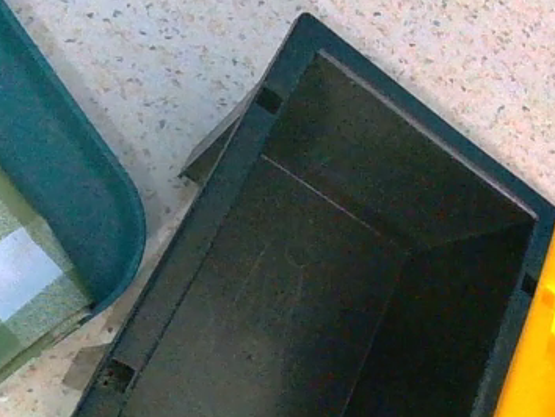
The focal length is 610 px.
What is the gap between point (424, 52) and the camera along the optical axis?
1.051 ft

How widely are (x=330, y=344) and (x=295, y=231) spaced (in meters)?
0.051

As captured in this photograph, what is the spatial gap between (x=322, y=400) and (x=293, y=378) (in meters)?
0.016

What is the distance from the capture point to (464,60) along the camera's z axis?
331mm

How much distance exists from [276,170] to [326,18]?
0.277 feet

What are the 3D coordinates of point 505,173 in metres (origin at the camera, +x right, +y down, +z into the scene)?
(0.082, -0.012, 0.218)

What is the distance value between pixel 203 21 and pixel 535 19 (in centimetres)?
20.6

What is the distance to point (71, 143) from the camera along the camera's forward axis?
0.230m

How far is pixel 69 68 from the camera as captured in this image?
0.794 ft

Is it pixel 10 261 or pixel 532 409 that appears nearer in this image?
pixel 10 261

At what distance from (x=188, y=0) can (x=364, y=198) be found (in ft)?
0.370

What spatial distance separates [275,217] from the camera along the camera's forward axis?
260mm

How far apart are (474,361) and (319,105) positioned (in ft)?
0.340

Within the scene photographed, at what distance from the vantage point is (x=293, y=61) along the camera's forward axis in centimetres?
19.0

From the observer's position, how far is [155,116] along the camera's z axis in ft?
0.827

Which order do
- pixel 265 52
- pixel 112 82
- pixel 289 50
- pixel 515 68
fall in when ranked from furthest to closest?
pixel 515 68
pixel 265 52
pixel 112 82
pixel 289 50

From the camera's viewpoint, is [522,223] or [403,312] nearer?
[522,223]

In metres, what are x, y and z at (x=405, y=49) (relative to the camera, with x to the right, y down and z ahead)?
(0.065, -0.080, 0.315)

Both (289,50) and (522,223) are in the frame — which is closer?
(289,50)

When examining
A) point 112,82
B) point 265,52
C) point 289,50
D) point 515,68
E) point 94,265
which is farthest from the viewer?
point 515,68

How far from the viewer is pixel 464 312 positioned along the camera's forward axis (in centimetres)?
22.4

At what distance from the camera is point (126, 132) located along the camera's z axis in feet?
0.805

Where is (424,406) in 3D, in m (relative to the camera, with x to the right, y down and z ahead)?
(0.053, 0.071, 0.211)
